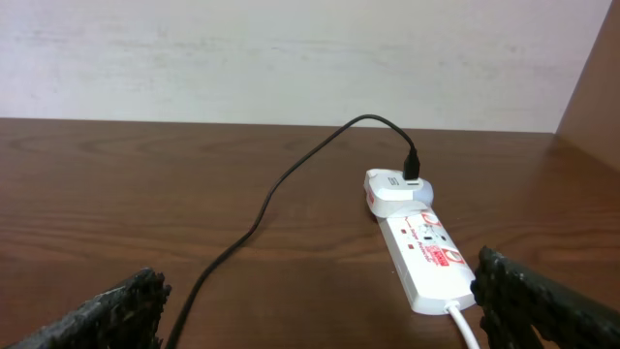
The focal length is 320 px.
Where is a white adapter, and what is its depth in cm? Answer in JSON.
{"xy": [436, 274], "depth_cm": 28.4}
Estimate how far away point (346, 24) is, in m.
0.539
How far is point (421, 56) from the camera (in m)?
0.573
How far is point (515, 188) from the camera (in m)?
0.468
